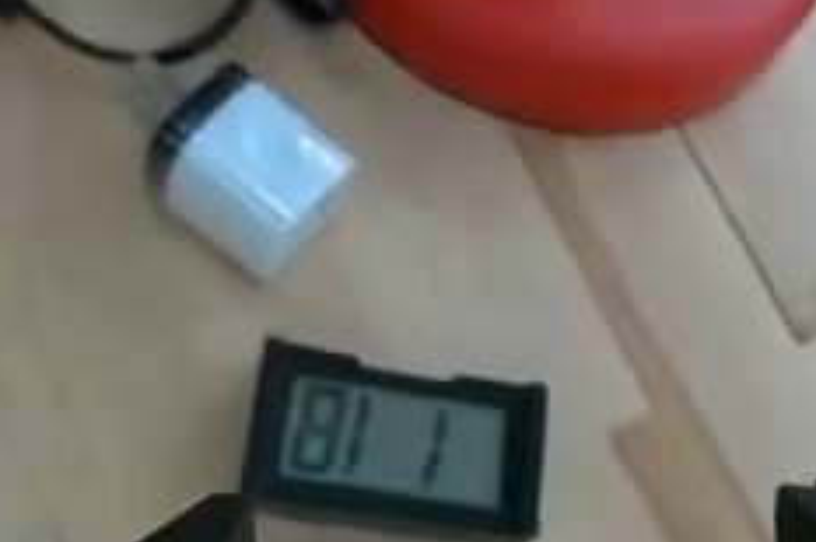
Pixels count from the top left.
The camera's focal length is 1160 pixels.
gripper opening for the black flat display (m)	0.033
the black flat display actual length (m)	0.062
